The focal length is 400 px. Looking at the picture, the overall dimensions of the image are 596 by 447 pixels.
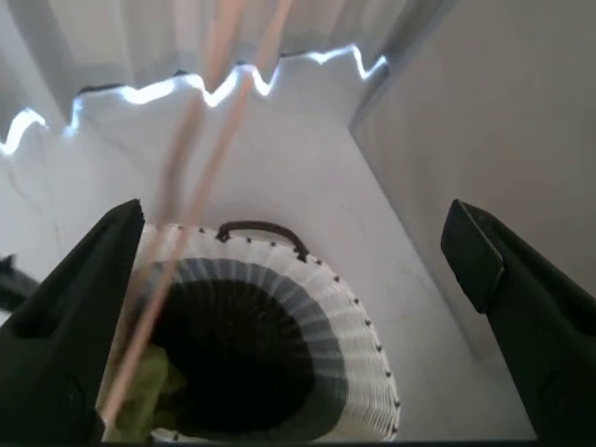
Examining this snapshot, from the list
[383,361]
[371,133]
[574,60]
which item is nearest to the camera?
[383,361]

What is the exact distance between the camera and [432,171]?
3.559 ft

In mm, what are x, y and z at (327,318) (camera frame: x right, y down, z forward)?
(52, 175, 746)

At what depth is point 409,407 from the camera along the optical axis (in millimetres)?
1040

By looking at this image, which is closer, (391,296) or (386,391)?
(386,391)

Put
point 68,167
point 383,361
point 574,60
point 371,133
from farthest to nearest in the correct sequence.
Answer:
point 371,133, point 68,167, point 574,60, point 383,361

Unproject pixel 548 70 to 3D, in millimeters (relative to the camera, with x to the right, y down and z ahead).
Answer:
(464, -286, 780)

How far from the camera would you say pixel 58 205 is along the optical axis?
39.80 inches

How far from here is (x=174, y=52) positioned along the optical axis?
1.12 m

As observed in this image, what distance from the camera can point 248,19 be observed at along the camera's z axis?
1.09 metres

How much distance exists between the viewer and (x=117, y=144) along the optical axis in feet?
3.64

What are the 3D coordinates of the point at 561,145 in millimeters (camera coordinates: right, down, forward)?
(498, -147, 796)

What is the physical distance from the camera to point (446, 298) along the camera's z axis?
1.15 m

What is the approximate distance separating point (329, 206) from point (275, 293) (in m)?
0.42

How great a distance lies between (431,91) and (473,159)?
20.4cm

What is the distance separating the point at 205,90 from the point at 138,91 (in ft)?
0.66

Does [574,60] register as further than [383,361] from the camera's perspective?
Yes

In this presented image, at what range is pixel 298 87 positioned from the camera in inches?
52.19

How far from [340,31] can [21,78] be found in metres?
0.95

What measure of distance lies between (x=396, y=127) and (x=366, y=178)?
0.18 m

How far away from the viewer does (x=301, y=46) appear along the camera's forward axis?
1.32m

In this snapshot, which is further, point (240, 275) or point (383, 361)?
point (240, 275)

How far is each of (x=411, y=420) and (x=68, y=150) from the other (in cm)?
116.3
